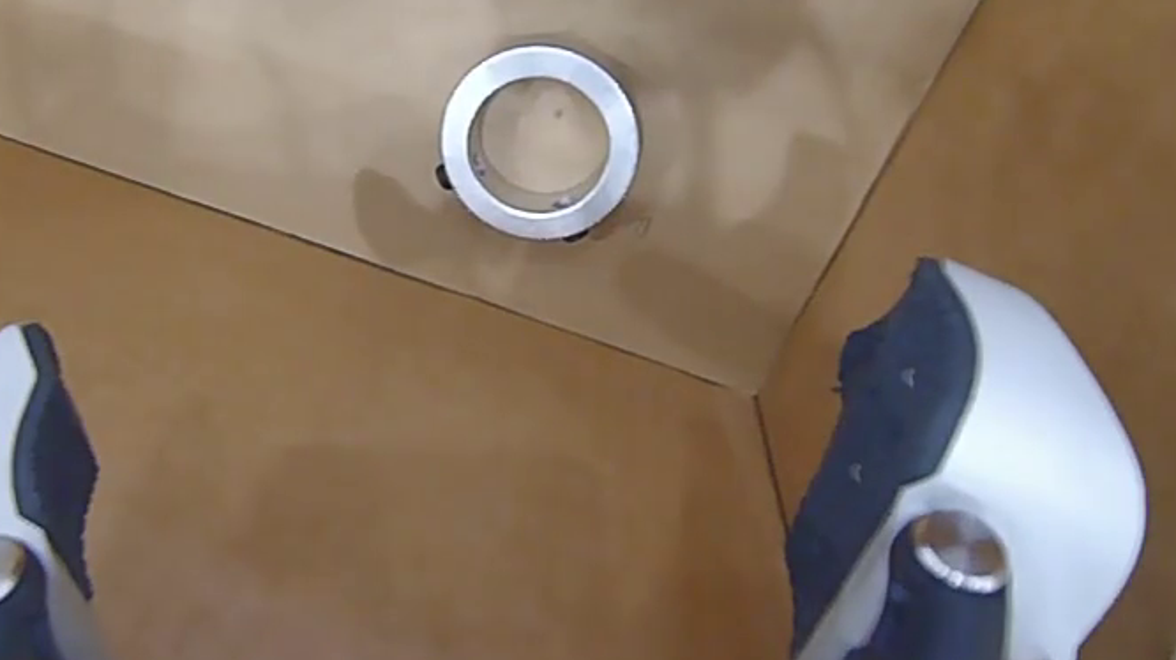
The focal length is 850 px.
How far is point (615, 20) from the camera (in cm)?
20.7
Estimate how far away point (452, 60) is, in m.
0.22
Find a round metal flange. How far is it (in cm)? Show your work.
Position in the image: (530, 217)
Endpoints: (442, 142), (640, 142)
Size in the image = 640 - 442 = 198 px
True size ≈ 5.0 cm
Distance = focal length × true size / size in the image = 850 × 5.0 / 198 = 21.5 cm
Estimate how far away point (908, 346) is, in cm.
9.0
